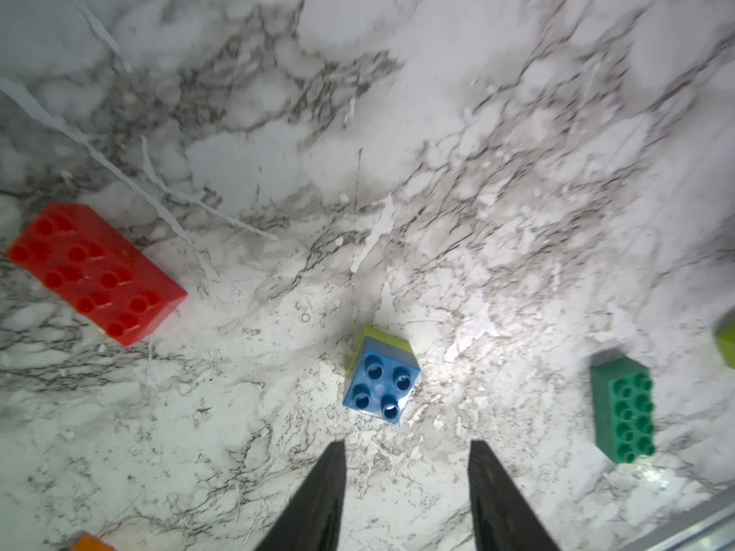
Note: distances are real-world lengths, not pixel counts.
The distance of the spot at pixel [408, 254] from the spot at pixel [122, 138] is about 6.0 in.
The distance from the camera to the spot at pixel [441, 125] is 6.7 in.
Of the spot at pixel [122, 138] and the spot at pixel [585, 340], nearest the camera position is the spot at pixel [122, 138].
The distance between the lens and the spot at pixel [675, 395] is 8.1 in.
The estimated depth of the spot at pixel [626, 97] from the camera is 6.7 in.
